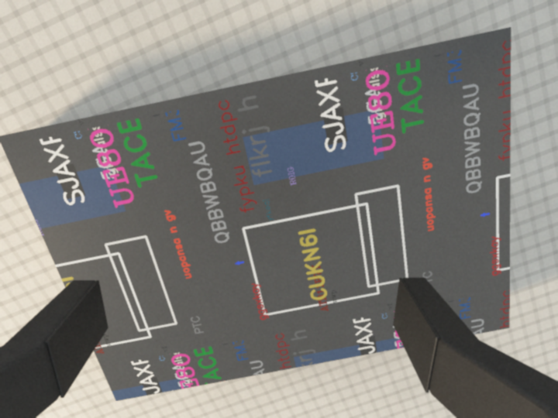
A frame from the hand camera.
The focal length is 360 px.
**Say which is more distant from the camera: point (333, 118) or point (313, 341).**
point (313, 341)

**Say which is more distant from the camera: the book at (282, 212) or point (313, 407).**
point (313, 407)

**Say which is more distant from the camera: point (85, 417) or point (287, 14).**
point (85, 417)

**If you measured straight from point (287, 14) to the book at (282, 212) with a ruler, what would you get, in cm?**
9.3

